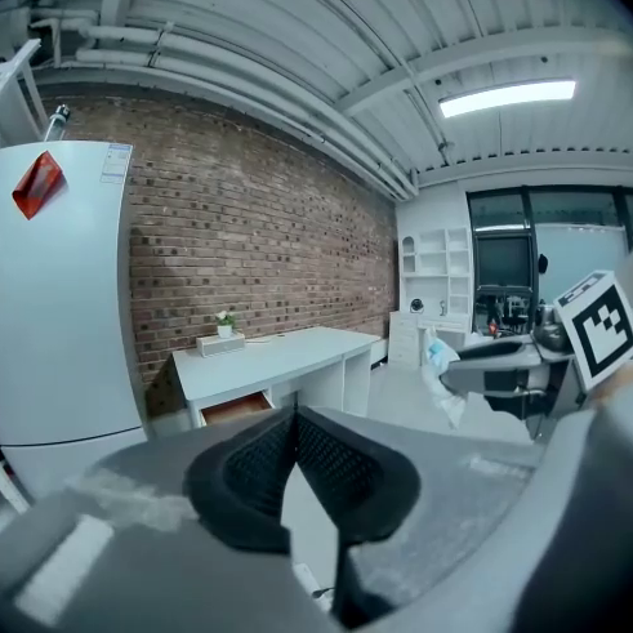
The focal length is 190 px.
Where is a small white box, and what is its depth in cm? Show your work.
Pixel: (214, 344)
Opposite edges: (198, 348), (244, 341)
Size in the image = √((244 − 198)² + (348 − 341)²) = 47 px
Actual size ≈ 24.5 cm
Depth = focal length × actual size / size in the image = 190 × 24.5 / 47 = 99.0 cm
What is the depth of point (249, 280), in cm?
129.3
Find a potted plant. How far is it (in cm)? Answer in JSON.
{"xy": [223, 320], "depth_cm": 102.2}
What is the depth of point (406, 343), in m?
2.27
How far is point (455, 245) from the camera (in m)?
2.04
